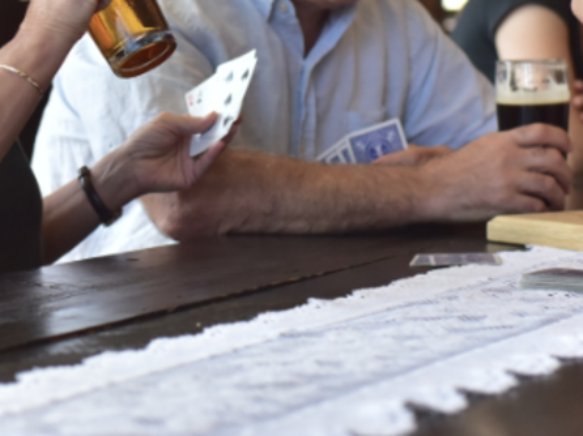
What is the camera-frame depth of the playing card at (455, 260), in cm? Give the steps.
Edges: (411, 260), (500, 259)
Real size across the line of sight ≈ 9.2 cm
Size in the image = sqrt((500 - 411)^2 + (260 - 259)^2) = 89 px
Focal length ≈ 1580 px
Distance from the camera = focal length * real size / size in the image = 1580 * 9.2 / 89 = 163.3 cm
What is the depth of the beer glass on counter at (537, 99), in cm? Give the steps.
Edges: (495, 95), (570, 95)
Real size across the line of sight ≈ 10.1 cm
Size in the image = 570 - 495 = 75 px
Distance from the camera = focal length * real size / size in the image = 1580 * 10.1 / 75 = 212.8 cm
